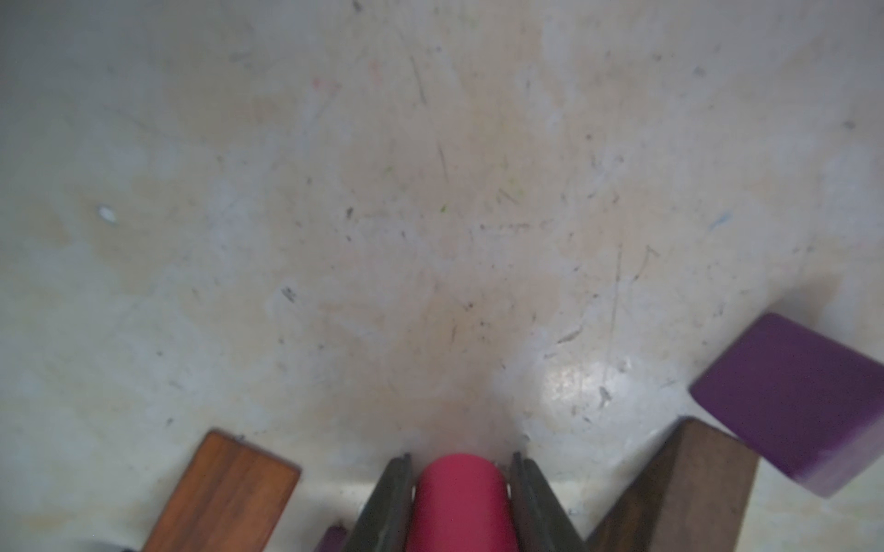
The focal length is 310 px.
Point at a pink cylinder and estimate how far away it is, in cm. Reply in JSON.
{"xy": [462, 518], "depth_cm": 7.3}
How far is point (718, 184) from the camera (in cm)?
7.0
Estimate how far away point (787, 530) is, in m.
0.098
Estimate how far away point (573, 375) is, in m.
0.083
